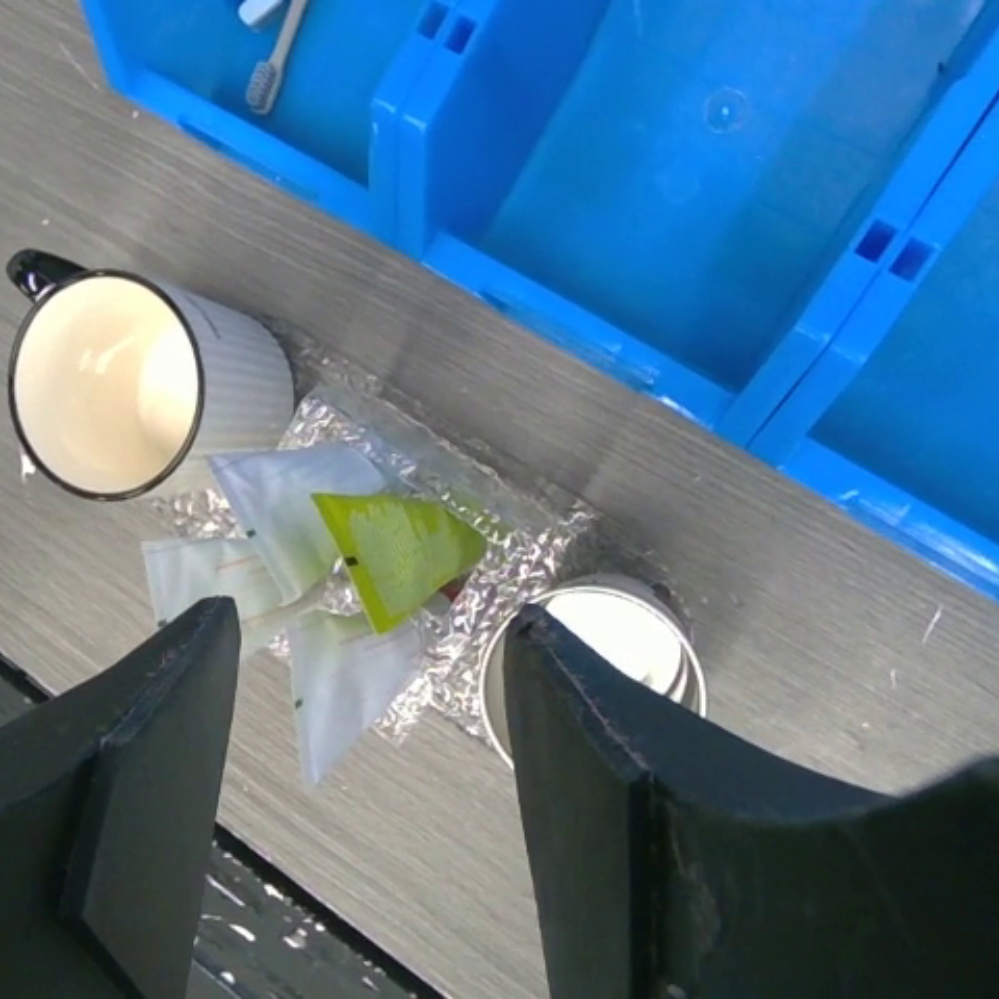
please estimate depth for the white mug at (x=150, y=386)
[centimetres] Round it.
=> 36cm
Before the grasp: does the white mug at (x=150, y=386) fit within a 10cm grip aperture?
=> yes
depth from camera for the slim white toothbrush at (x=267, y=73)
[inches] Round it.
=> 16in
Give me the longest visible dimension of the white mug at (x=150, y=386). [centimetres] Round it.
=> 12cm
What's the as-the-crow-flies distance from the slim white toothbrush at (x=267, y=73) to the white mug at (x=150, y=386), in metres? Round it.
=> 0.16m
